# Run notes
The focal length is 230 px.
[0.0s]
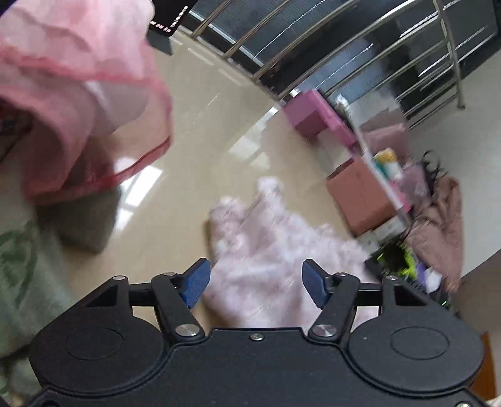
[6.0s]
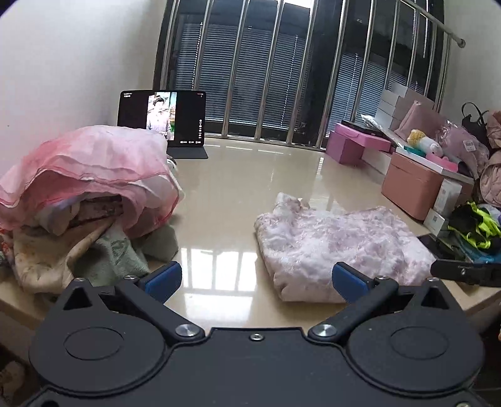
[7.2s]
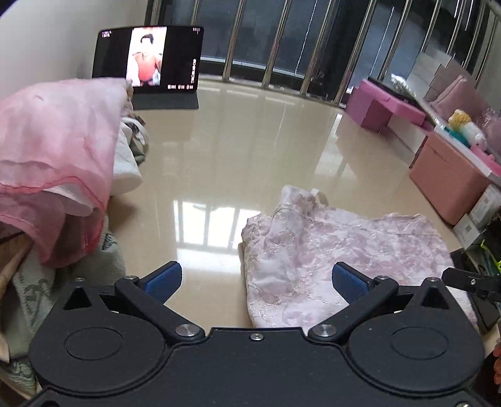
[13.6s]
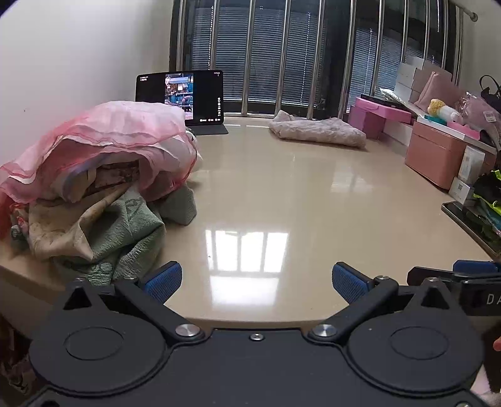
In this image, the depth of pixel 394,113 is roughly 63.5 cm.
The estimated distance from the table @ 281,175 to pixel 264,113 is 59.1 cm.
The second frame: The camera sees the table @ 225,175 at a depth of 55.9 cm.
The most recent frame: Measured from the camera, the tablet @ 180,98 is 68.0 cm away.
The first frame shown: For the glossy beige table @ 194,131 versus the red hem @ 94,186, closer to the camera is the red hem.
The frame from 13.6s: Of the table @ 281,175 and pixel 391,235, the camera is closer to pixel 391,235.
